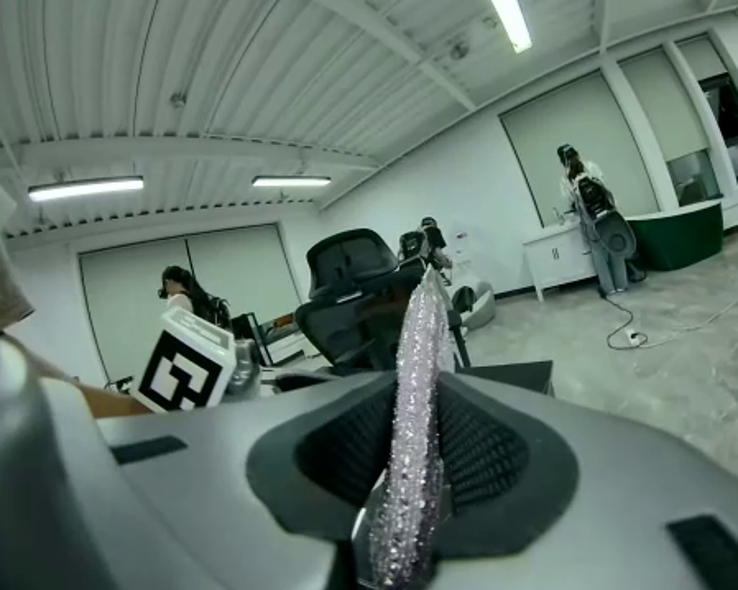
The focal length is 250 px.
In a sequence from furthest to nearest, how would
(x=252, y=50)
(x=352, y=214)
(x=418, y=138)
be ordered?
1. (x=352, y=214)
2. (x=418, y=138)
3. (x=252, y=50)

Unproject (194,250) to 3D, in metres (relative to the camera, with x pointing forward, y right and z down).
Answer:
(3.936, -2.997, -0.648)

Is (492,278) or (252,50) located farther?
(492,278)

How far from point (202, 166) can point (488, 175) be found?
152.44 inches

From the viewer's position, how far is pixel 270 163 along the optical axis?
2.907 metres

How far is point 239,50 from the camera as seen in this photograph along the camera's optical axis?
128.8cm

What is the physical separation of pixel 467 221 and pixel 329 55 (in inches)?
109.00

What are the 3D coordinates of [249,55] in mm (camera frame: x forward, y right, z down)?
(1370, -1058, -1781)

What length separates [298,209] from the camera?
4988 mm

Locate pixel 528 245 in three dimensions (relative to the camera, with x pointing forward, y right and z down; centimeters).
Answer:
(246.7, 184.8, -53.9)

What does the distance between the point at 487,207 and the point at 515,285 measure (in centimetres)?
120.7

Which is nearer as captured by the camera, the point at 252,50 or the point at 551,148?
the point at 252,50

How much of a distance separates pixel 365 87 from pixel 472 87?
59.00 inches

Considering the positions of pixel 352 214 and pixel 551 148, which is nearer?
pixel 551 148

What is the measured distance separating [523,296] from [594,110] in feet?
8.936

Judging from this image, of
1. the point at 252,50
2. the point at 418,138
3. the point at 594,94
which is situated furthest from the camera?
the point at 418,138

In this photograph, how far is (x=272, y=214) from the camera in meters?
4.665

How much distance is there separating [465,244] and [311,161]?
2569 millimetres

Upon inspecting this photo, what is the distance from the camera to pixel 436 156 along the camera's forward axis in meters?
3.404

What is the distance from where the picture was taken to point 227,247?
4290 mm

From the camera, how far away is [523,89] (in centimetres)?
224.4

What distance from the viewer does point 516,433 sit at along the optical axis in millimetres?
65

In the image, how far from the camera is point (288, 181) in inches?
130.02
